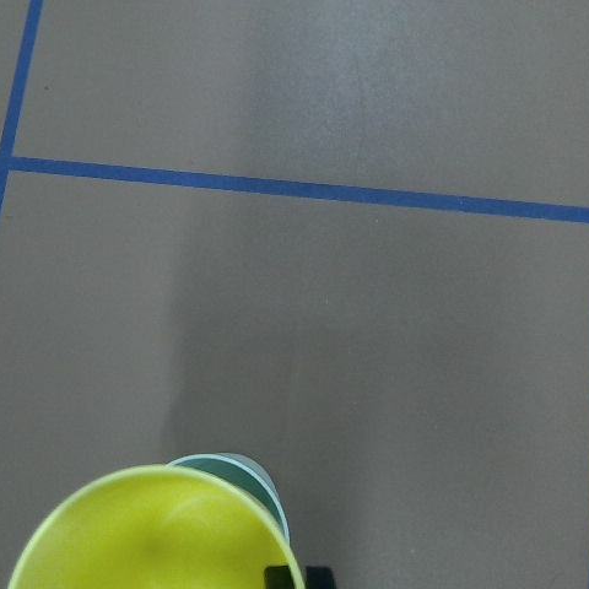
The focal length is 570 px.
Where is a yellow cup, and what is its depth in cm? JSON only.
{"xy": [156, 527], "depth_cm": 21.2}
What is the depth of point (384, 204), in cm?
36.3
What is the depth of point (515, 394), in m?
0.340
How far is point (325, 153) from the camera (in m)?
0.371
